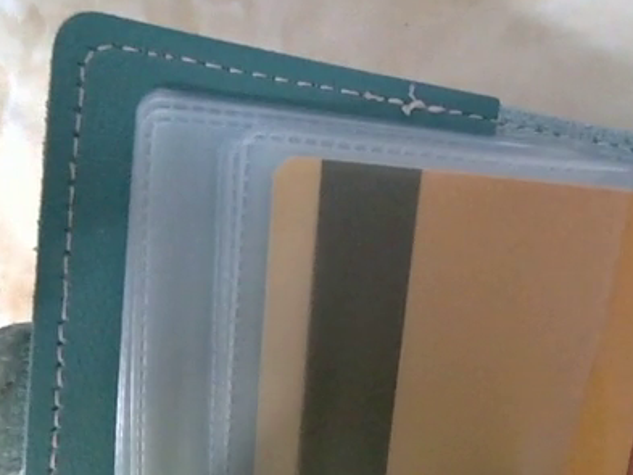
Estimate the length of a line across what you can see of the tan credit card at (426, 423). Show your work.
Physical size ≈ 5.3 cm
Opposite edges: (258, 410), (631, 439)
Size in pixels = √((631 - 258)² + (439 - 410)²) = 374 px
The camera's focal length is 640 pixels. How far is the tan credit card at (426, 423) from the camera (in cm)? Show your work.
Depth = focal length · physical size / size in pixels = 640 · 5.3 / 374 = 9.1 cm
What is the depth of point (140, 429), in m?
0.084
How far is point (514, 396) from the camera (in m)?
0.087
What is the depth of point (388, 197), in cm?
7.9
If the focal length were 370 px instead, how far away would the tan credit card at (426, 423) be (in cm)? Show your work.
Depth = focal length · physical size / size in pixels = 370 · 5.3 / 374 = 5.2 cm
